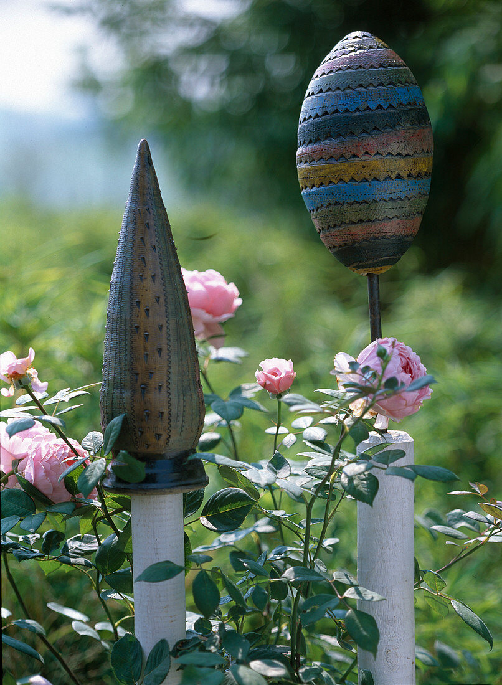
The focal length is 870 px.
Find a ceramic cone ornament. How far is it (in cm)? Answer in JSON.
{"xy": [152, 346], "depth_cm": 77.8}
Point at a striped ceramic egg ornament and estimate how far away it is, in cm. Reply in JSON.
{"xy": [364, 154], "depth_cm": 88.5}
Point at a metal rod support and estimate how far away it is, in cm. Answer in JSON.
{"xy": [374, 306], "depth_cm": 95.8}
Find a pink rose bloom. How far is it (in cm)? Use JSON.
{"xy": [394, 369], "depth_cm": 82.5}
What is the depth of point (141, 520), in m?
0.80
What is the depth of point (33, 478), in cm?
85.3
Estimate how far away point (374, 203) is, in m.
0.90
